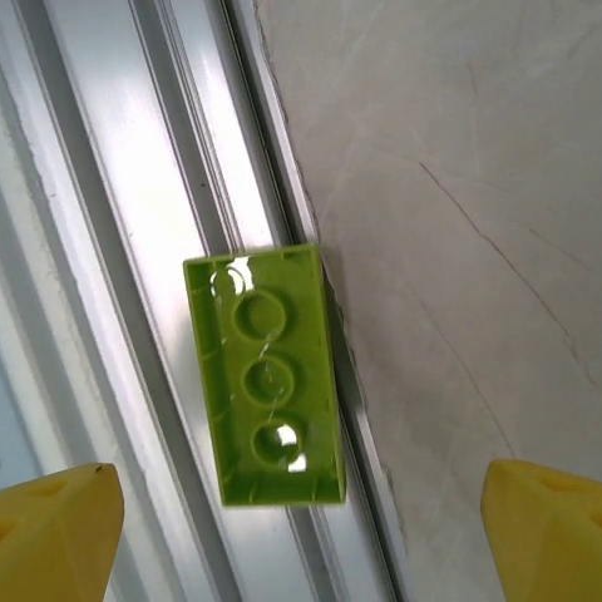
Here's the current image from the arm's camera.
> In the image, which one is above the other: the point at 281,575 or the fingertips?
The fingertips
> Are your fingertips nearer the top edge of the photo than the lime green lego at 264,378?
No
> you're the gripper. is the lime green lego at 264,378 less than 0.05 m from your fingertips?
Yes
